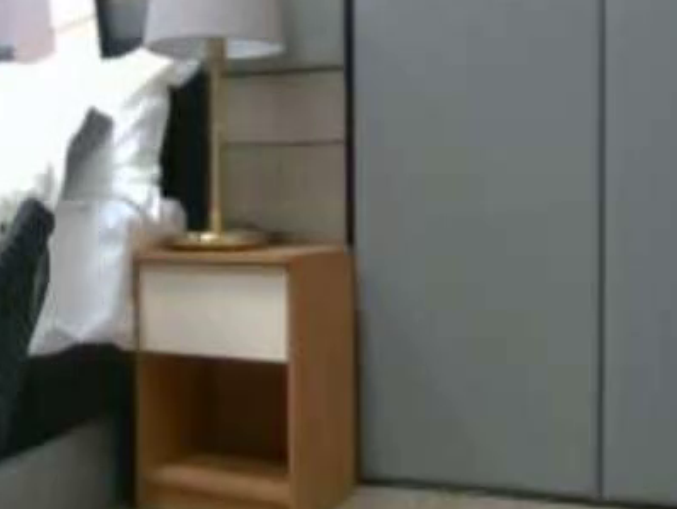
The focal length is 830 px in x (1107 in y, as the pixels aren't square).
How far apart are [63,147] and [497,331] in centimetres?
90.8

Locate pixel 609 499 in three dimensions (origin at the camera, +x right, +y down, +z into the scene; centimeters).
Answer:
(56.1, 38.1, 170.6)

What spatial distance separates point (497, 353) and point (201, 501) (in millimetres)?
655

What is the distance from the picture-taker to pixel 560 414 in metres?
1.723

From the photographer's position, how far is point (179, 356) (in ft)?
5.889

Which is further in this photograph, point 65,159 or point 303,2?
point 303,2

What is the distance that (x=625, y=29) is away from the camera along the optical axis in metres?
1.652

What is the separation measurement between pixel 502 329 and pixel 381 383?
0.282 metres

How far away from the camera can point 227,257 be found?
1579 millimetres

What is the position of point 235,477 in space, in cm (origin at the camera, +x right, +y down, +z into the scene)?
(-20.9, 33.8, 167.4)

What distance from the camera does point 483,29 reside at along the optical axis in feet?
5.692

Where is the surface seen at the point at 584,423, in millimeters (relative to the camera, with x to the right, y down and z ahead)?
(508, 262, 1710)

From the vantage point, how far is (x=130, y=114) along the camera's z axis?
175.4cm

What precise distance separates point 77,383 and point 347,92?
727mm

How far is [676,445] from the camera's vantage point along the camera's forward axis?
1.659 meters

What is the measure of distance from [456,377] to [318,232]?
383mm

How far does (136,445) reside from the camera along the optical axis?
168.2 cm

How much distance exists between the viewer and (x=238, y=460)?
1.758 metres

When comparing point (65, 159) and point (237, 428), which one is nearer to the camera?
point (65, 159)

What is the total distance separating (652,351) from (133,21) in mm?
1289
